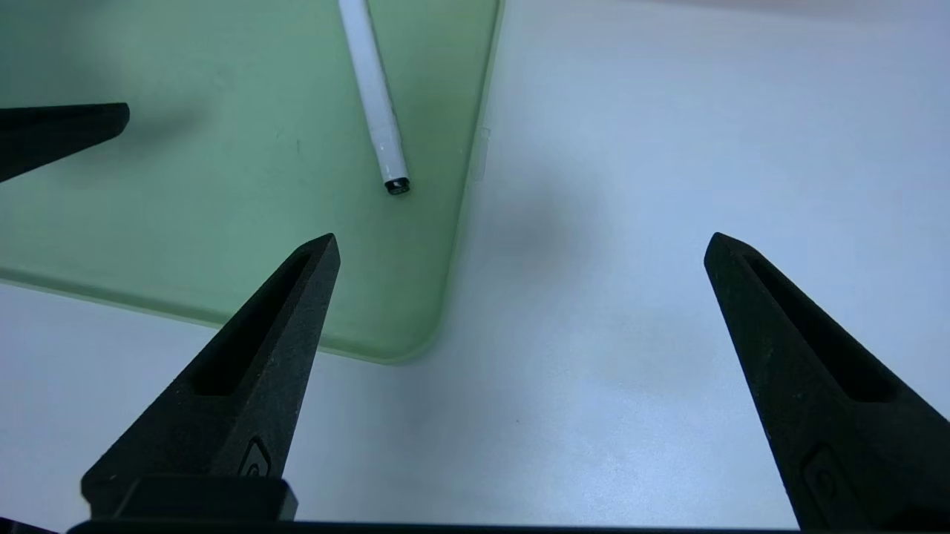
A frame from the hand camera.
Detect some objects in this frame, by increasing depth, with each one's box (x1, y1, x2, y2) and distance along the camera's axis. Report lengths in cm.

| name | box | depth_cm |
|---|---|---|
| white marker | [338, 0, 410, 195] | 27.0 |
| green tray | [0, 0, 501, 363] | 28.9 |

